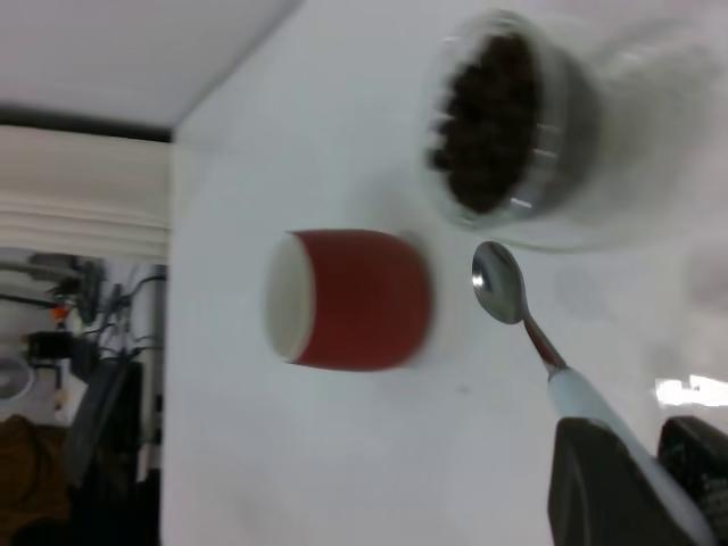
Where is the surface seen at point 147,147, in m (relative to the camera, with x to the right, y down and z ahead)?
(-0.317, -0.200, 1.048)

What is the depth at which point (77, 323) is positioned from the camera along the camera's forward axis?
90.56 inches

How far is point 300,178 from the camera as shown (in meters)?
0.626

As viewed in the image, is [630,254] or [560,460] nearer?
[560,460]

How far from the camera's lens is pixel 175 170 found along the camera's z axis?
39.82 inches

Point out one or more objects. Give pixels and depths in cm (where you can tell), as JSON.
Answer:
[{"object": "beans", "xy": [489, 120], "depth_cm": 29.0}, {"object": "red cup", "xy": [354, 299], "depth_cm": 40.4}, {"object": "spoon", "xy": [534, 337]}]

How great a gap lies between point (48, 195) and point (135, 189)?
0.118 metres

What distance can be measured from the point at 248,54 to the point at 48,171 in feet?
1.300

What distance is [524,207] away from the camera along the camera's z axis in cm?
26.4

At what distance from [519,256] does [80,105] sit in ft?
2.673

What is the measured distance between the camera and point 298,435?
606 millimetres

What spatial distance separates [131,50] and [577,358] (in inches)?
26.14

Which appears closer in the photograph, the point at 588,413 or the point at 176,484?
the point at 588,413

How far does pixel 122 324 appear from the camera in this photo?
5.571ft

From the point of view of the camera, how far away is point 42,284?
7.880 ft

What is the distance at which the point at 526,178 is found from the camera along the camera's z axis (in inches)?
10.41

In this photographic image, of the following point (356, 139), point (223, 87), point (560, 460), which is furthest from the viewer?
point (223, 87)

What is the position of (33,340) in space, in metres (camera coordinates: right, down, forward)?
(-1.114, 0.210, 2.399)
